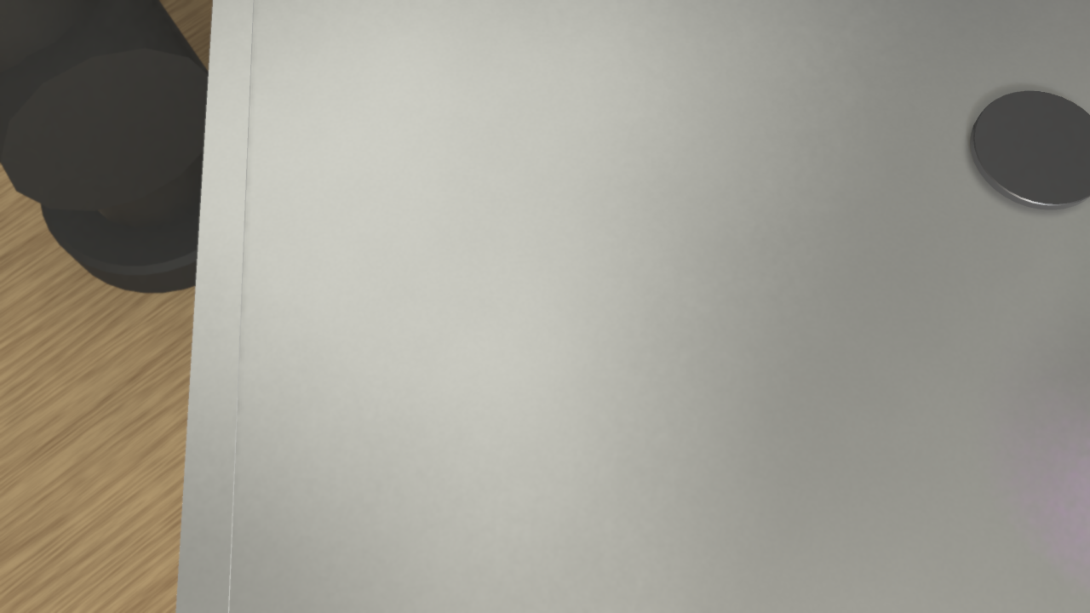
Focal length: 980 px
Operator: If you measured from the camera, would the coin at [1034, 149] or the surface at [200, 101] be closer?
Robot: the coin at [1034, 149]
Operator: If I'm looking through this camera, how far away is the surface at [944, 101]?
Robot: about 7.5in
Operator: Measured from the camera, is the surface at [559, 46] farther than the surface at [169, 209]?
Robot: no
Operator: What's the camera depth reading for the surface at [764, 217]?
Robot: about 7.1in
